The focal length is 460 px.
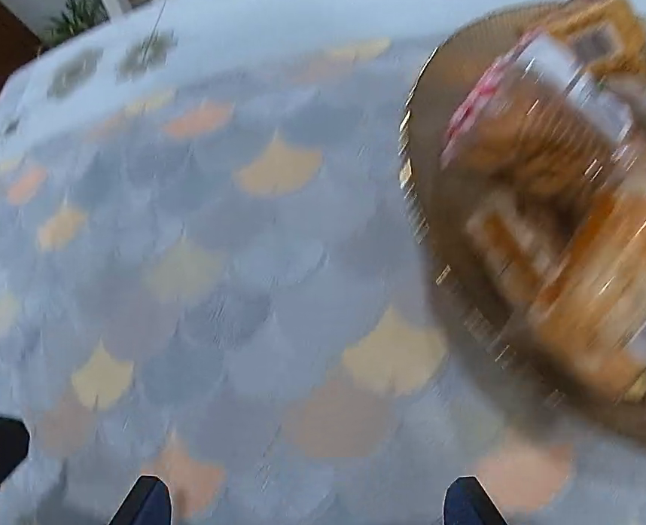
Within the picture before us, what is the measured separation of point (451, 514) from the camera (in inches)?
4.02

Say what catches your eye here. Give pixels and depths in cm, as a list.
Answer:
- round woven tray (420, 147): 22.4 cm

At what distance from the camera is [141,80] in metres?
0.429

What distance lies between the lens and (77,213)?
1.162 feet

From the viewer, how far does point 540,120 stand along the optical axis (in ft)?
0.563

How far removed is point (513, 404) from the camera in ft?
0.717

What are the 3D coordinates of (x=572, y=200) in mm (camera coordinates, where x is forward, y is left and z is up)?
(182, -108, 32)

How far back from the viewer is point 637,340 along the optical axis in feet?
0.471

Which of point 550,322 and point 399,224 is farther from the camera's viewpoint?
point 399,224

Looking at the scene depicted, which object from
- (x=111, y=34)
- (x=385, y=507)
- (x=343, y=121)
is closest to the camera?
(x=385, y=507)

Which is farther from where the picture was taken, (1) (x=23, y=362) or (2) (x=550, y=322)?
(1) (x=23, y=362)

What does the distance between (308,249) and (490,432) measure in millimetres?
150

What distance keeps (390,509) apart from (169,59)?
1.473 ft

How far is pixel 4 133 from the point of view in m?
0.485

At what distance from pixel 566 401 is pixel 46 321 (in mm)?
352

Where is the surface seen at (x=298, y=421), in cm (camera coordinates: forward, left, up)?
(24.2, 1.3, -8.6)

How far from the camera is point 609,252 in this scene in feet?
0.475

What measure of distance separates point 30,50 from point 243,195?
5.827ft
